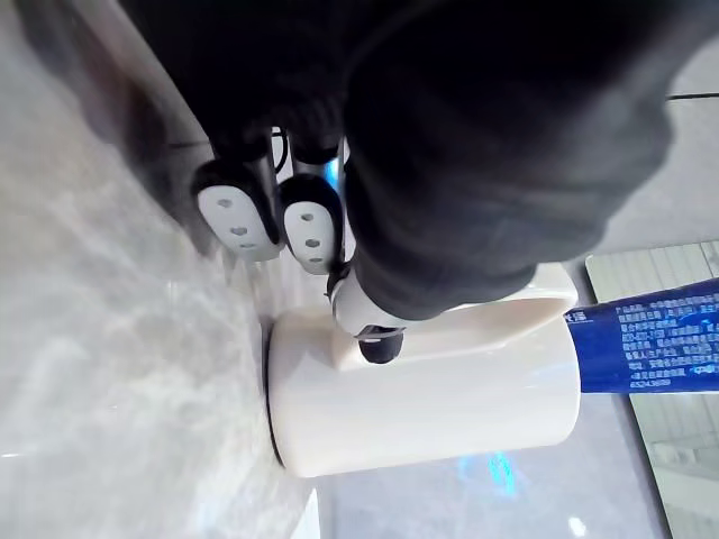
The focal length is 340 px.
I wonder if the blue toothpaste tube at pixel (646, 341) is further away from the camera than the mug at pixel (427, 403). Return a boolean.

True

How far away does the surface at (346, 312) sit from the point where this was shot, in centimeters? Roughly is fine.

The camera is 12 cm from the surface at (346, 312).

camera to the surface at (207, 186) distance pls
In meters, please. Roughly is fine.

Its depth is about 0.09 m.

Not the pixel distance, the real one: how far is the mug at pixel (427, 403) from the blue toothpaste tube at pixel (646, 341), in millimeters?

I'd say 122 mm.

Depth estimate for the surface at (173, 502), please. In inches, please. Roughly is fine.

Close to 3 in.

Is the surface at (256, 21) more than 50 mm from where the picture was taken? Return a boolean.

True

